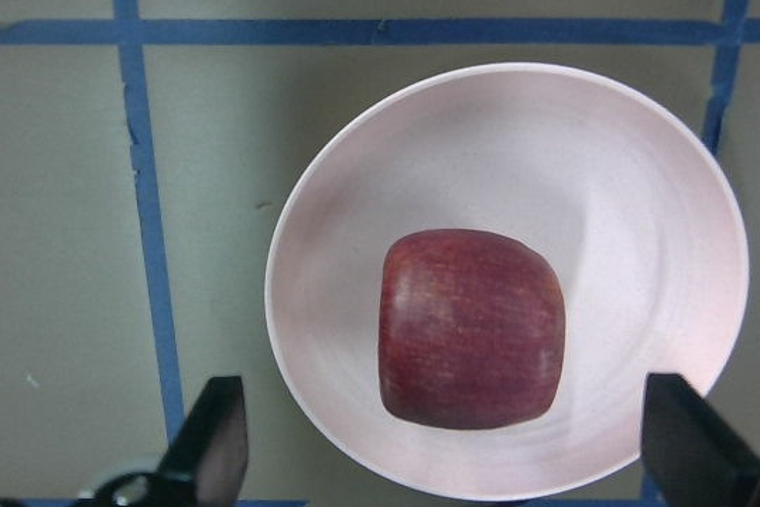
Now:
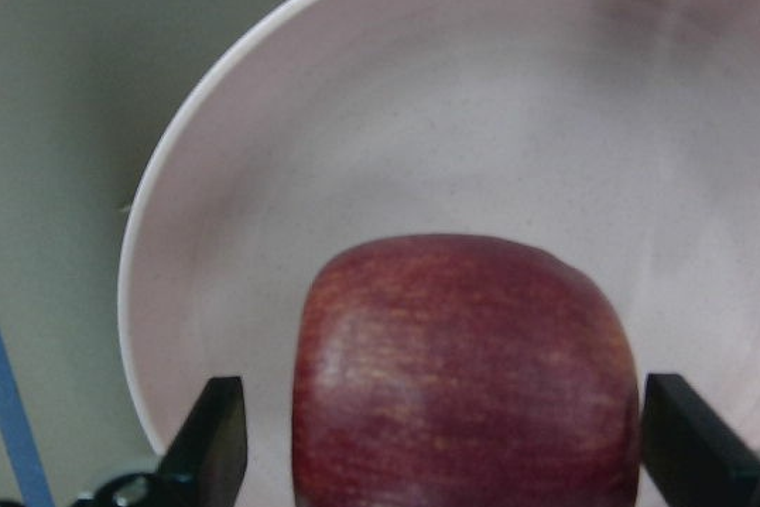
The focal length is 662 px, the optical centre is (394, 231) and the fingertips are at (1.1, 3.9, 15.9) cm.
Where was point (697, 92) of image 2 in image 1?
[610, 156]
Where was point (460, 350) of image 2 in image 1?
[472, 285]
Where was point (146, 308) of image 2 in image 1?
[276, 267]
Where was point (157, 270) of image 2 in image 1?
[285, 243]
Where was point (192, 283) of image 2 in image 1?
[304, 254]
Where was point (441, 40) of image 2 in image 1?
[464, 115]
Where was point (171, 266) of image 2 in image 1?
[295, 243]
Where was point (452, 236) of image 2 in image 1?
[467, 230]
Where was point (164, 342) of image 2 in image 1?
[282, 291]
